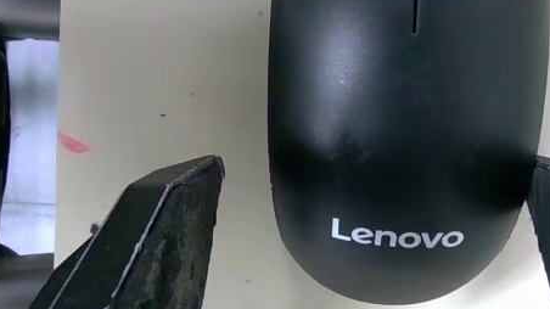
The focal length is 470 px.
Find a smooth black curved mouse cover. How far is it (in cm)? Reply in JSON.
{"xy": [409, 31], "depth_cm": 8.9}
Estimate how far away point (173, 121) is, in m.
0.135
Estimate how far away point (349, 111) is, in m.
0.091
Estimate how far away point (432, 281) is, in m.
0.097
